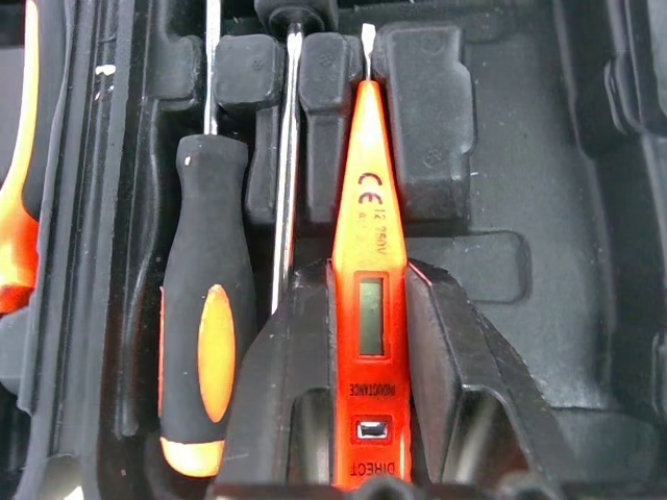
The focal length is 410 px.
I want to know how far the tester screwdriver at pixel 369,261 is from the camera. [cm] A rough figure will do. 9 cm.
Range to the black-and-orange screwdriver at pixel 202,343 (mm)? 92 mm.
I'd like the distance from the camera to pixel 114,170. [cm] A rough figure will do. 10 cm.
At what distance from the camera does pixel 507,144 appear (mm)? 109 mm.
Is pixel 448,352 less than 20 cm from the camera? Yes.
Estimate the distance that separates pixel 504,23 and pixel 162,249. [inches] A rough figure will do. 4 in.
